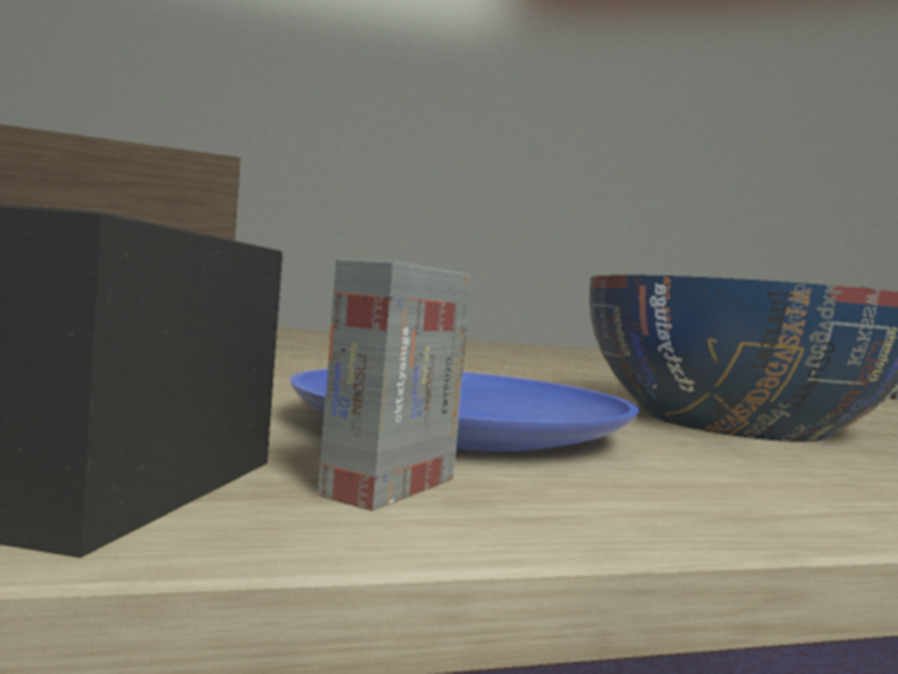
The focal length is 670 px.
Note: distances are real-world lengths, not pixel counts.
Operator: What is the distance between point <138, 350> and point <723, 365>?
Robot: 13.7 in
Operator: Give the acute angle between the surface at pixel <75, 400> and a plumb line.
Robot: 0 deg
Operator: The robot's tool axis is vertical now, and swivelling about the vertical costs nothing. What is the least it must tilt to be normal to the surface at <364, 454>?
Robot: 90 deg
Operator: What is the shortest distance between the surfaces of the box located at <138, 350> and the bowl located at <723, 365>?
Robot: 10.2 in
